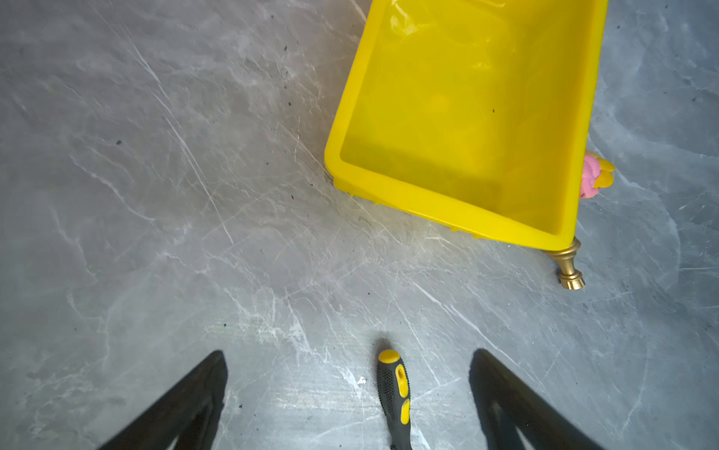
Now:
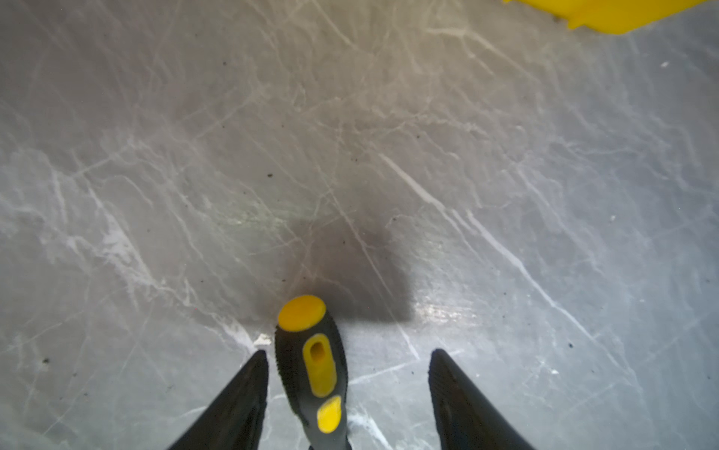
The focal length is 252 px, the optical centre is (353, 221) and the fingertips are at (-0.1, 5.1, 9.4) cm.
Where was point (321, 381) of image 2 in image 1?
[403, 388]
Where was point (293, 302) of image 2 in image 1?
[384, 352]
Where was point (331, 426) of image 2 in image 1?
[405, 420]
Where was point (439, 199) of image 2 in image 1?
[438, 300]
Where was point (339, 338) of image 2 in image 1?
[405, 371]
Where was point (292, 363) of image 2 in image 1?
[388, 381]
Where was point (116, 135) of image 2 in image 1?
[305, 280]
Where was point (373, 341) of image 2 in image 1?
[417, 376]
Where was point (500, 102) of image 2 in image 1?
[456, 261]
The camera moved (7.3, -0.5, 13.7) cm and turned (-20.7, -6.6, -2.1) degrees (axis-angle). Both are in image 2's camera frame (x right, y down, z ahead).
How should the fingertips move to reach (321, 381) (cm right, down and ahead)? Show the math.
In image 1: (403, 388)
Lens distortion: small
With the camera's turn undone = (403, 388) rotated by (20.7, 6.6, 2.1) degrees = (420, 283)
Disparity in x = 420 - 321 = 99 px
Pixels from centre = 420 - 353 = 67 px
Depth = (focal length × move right - pixels from centre × move ahead) / disparity = (252 × 7.3 - 67 × 13.7) / 99 = (1839.6 - 917.9) / 99 = 921.7 / 99 = 9.3 cm
Right of the camera ≈ -1.2 cm
Down from the camera ≈ 5.5 cm
Offset = (right, down, depth) - fingertips = (-1.2, 5.5, 9.3) - (-0.1, 5.1, 9.4) = (-1.1, 0.4, -0.1) cm
Is that point where the fingertips would close? yes
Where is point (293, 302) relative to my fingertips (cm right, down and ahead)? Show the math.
In image 1: (384, 352)
Lens distortion: small
With the camera's turn undone = (384, 352) rotated by (20.7, 6.6, 2.1) degrees = (406, 254)
Disparity in x = 406 - 293 = 113 px
Pixels from centre = 406 - 353 = 53 px
Depth = (focal length × move right - pixels from centre × move ahead) / disparity = (252 × 7.3 - 53 × 13.7) / 113 = (1839.6 - 726.1) / 113 = 1113.5 / 113 = 9.9 cm
Right of the camera ≈ -2.3 cm
Down from the camera ≈ 2.9 cm
Offset = (right, down, depth) - fingertips = (-2.3, 2.9, 9.9) - (-0.1, 5.1, 9.4) = (-2.2, -2.2, 0.5) cm
Is that point where the fingertips would close? maybe
